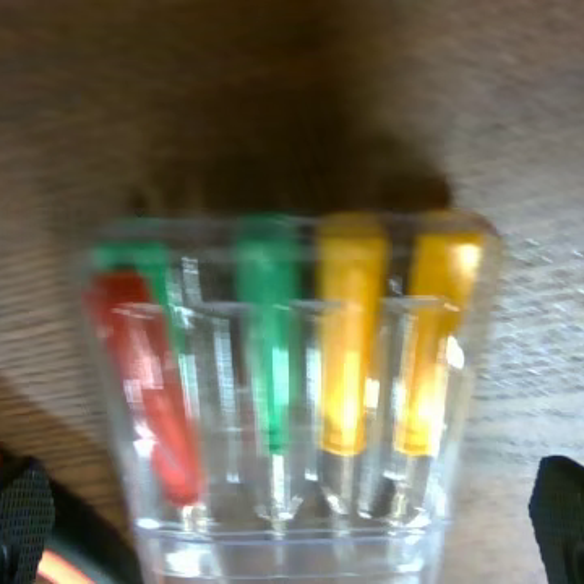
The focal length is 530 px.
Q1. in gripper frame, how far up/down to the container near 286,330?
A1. 0.026 m up

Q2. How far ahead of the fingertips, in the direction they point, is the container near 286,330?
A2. around 0.010 m

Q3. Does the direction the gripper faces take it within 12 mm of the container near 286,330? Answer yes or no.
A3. no

